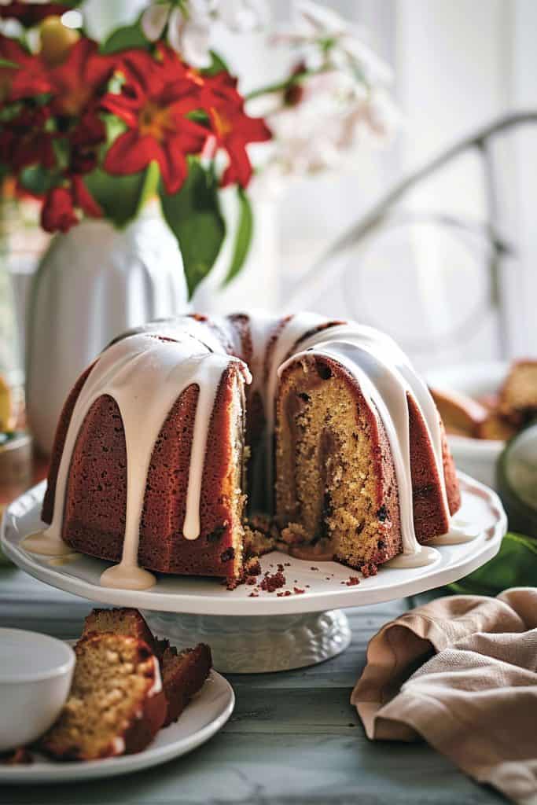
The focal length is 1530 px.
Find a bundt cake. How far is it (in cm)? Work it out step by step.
Position in the image: (244, 446)
Opposite edges: (51, 463), (443, 437)
Apparent size = √((443 - 51)² + (463 - 437)²) = 393 px
Actual size ≈ 24.1 cm
Depth = focal length · actual size / apparent size = 1530 · 24.1 / 393 = 93.8 cm
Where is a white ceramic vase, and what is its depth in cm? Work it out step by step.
Position in the image: (93, 304)
Opposite edges: (28, 420), (156, 210)
Apparent size = √((156 - 28)² + (420 - 210)²) = 246 px
Actual size ≈ 18.9 cm
Depth = focal length · actual size / apparent size = 1530 · 18.9 / 246 = 117.5 cm
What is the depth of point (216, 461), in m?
0.90
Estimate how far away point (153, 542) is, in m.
0.90
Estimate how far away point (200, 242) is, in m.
1.10
